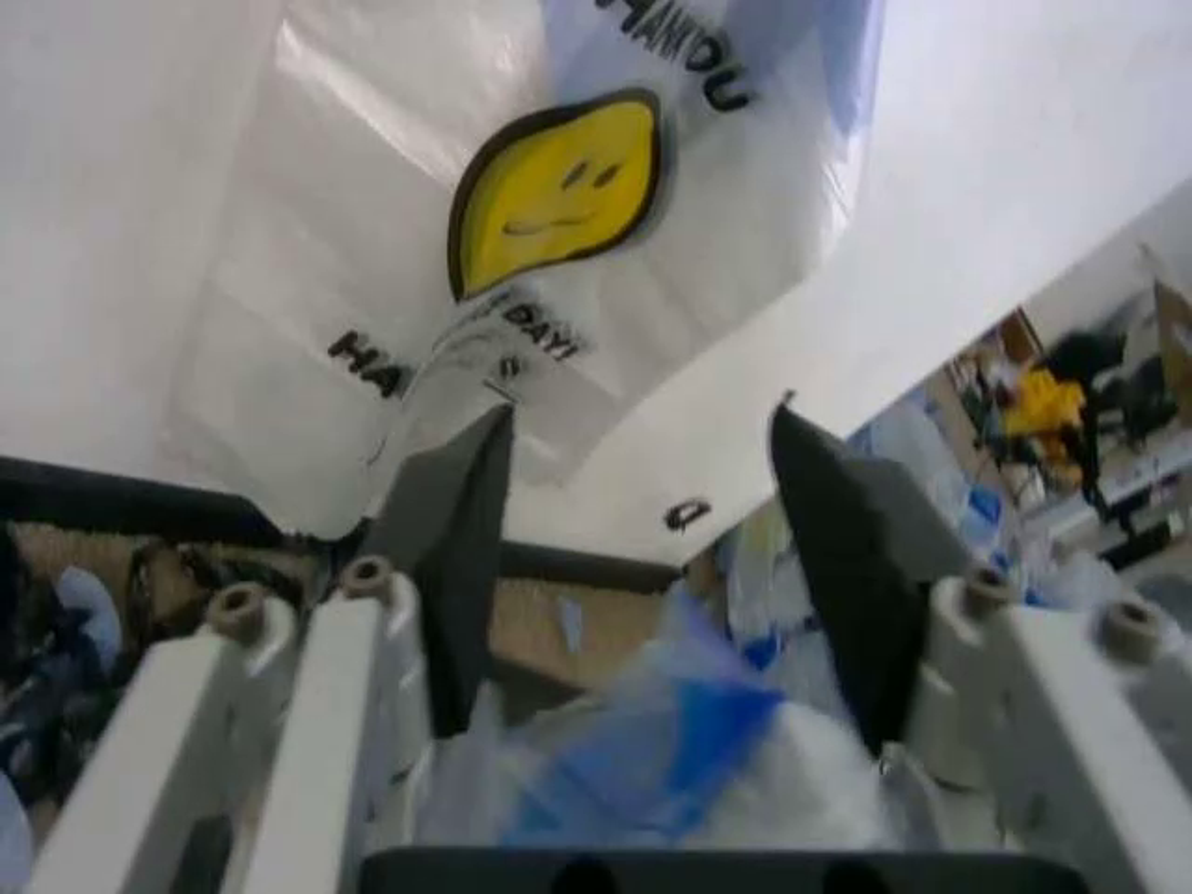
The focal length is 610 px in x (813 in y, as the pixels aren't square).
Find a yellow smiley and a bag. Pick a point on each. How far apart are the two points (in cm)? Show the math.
Yellow smiley: pixel (561, 187), depth: about 27.9 cm
Bag: pixel (524, 203), depth: about 26.8 cm
Gap across the image: about 1.8 cm
Depth gap = 27.9 - 26.8 = 1.1 cm
Distance = sqrt(gap across the image^2 + depth gap^2) = sqrt(1.8^2 + 1.1^2) = 2.1 cm
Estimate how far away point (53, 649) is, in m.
0.387
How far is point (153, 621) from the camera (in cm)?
44.3
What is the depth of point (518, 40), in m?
0.229
